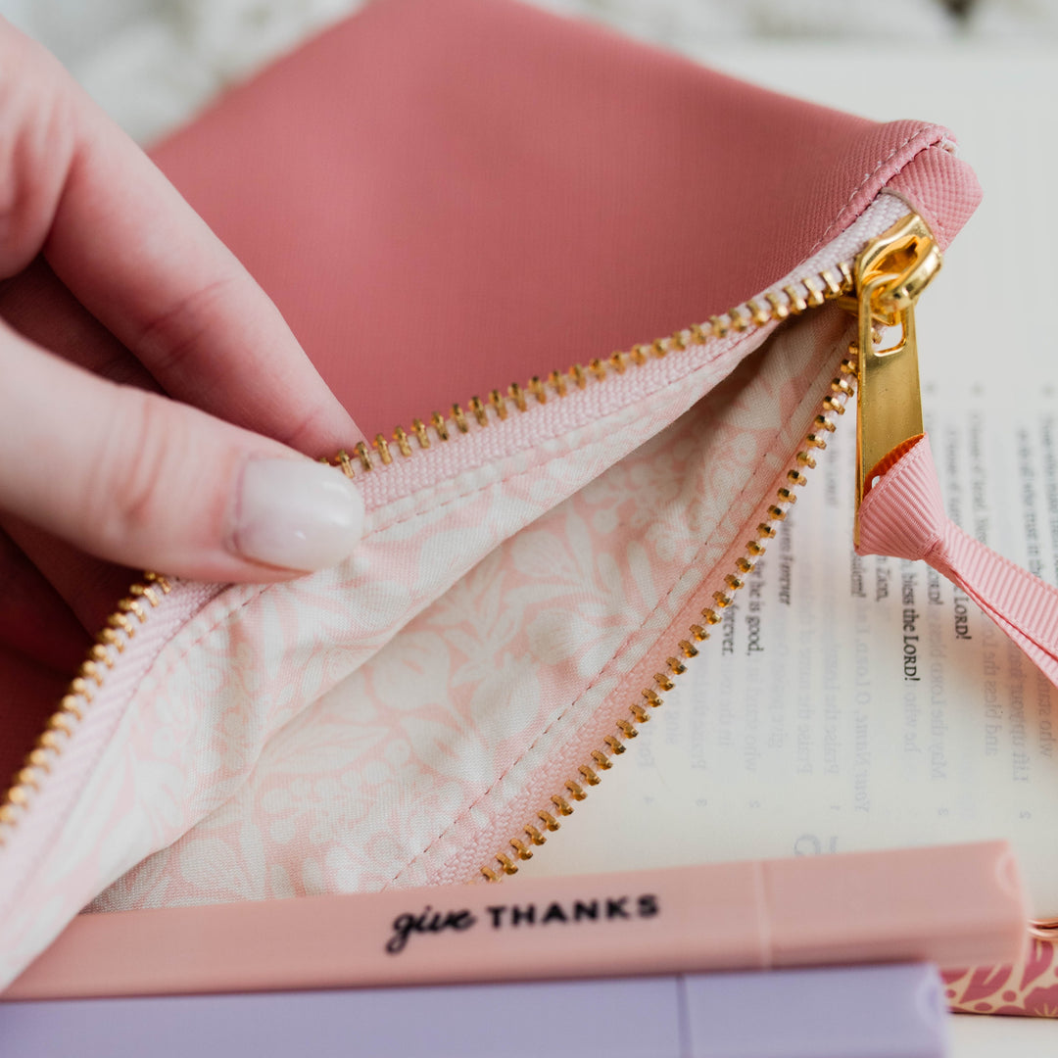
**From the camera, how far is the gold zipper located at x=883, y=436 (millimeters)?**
Around 157 mm.

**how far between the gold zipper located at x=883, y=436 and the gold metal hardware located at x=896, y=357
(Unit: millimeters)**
Around 8 mm.

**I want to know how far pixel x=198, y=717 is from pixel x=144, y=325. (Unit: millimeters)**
Around 43 mm.

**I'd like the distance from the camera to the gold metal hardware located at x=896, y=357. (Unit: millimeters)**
Around 156 mm.

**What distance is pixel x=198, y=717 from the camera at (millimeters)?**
Around 149 mm.

